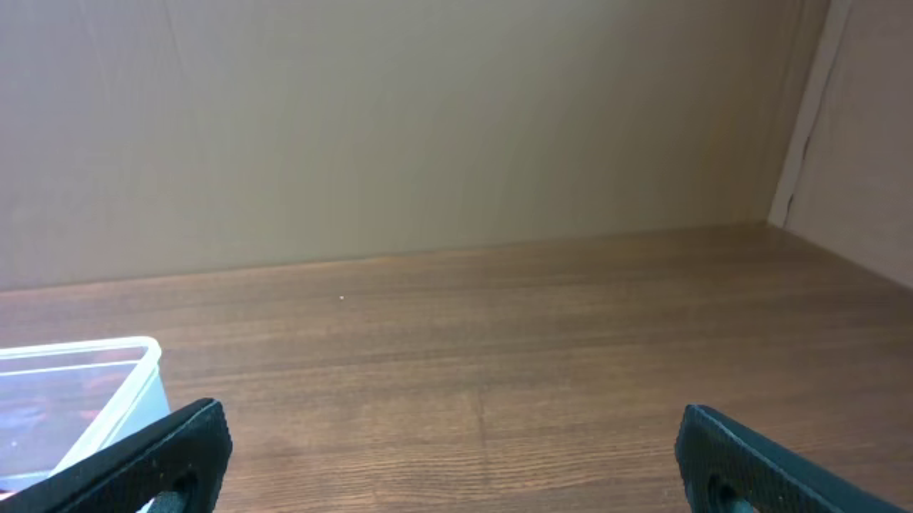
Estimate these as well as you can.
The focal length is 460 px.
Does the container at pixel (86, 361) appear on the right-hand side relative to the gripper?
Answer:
No
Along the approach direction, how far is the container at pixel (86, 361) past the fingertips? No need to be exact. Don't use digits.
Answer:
Seventeen centimetres
